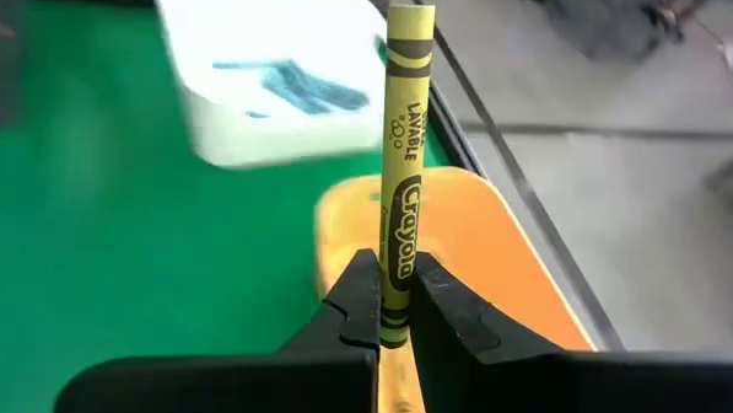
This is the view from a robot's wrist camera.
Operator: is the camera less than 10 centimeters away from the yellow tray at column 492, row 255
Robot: No
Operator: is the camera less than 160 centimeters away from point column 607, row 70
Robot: No
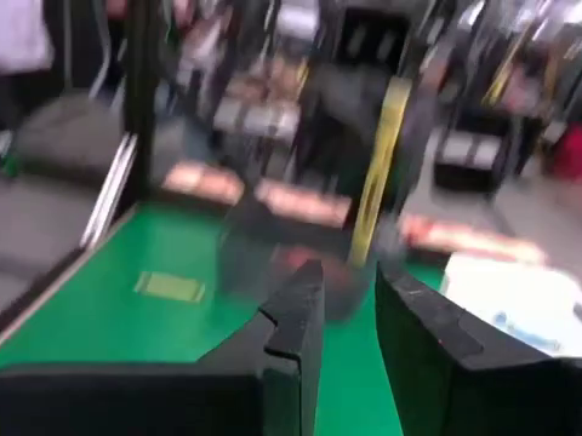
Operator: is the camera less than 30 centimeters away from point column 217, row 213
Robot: No
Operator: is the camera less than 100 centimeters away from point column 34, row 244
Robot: Yes
